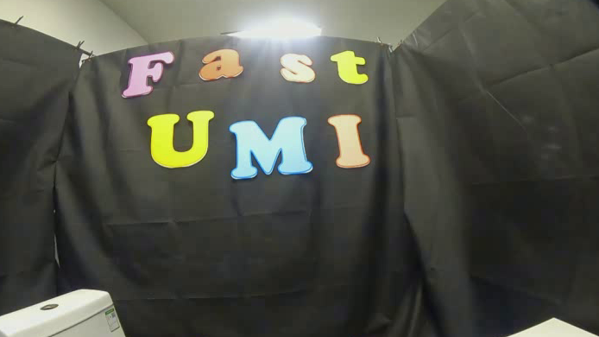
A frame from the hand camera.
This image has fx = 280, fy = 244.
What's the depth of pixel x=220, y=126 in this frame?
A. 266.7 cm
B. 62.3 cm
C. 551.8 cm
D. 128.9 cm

D

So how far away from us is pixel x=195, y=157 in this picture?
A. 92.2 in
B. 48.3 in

B

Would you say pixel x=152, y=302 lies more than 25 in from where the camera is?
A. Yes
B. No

A

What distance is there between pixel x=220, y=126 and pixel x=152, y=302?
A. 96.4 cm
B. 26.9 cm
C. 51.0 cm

A

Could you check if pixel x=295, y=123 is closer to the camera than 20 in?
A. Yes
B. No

B

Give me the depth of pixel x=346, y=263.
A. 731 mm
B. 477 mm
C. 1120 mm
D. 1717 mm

C

